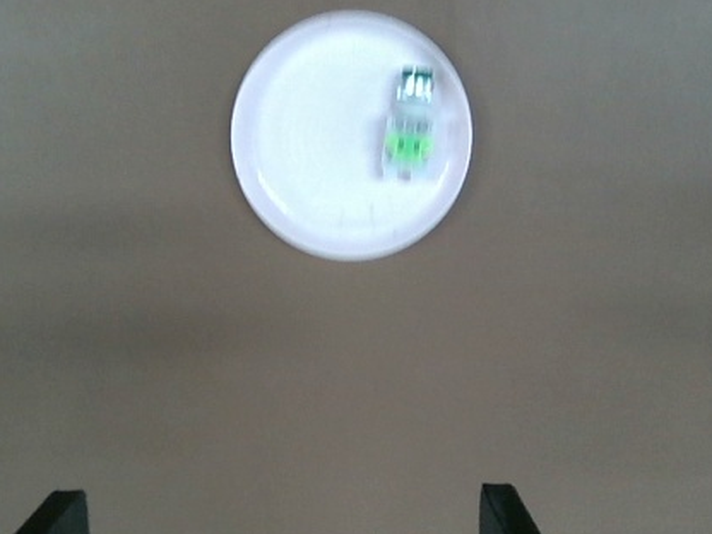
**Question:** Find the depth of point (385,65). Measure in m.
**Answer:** 0.504

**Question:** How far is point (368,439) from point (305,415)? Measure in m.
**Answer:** 0.060

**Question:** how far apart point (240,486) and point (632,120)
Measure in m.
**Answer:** 0.453

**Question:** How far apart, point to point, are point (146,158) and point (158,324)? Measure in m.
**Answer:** 0.140

